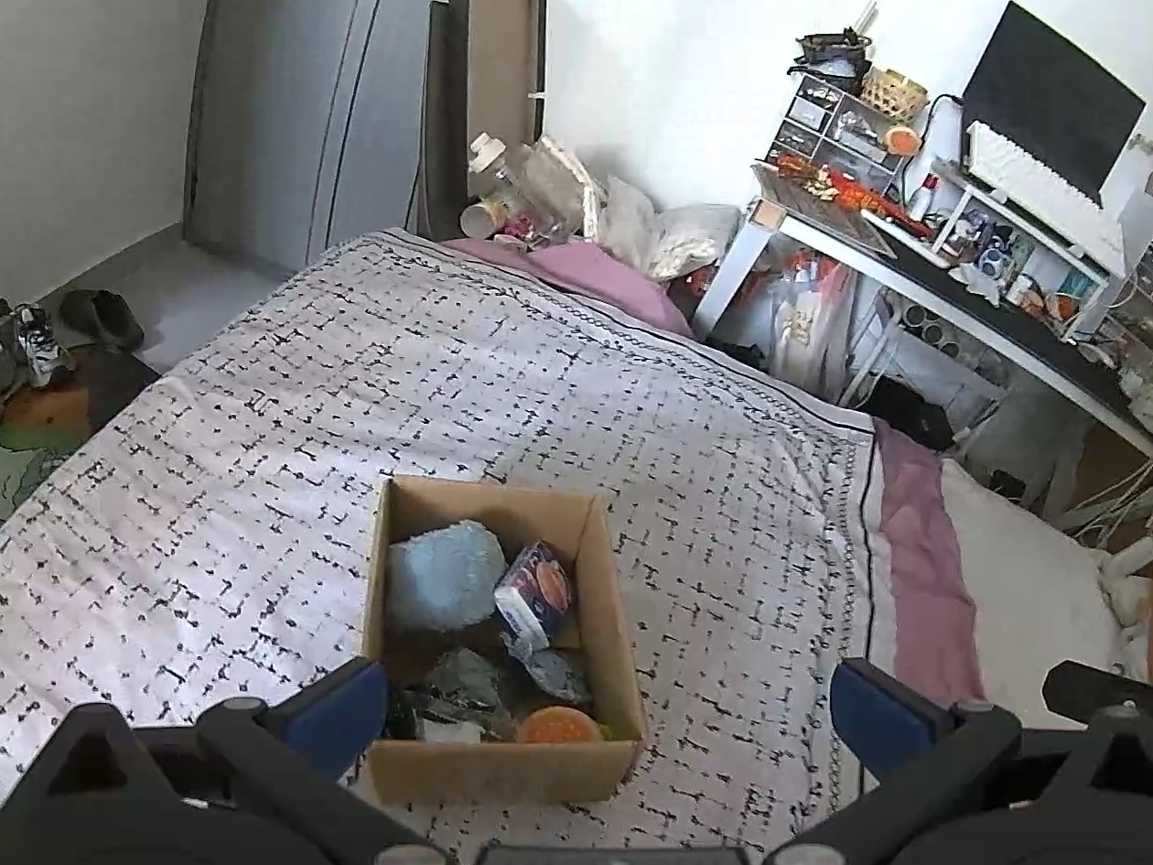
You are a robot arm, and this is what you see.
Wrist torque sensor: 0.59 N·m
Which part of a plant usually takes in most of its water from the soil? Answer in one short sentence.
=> The roots take in most of a plant's water from the soil.
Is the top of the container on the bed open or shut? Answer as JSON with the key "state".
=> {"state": "open"}
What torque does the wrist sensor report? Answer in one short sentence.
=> The wrist sensor reports a torque of 0.59 N·m.
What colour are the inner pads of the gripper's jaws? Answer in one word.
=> Blue
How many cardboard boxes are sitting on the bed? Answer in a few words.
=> One box
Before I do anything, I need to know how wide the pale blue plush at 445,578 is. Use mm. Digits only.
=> 76
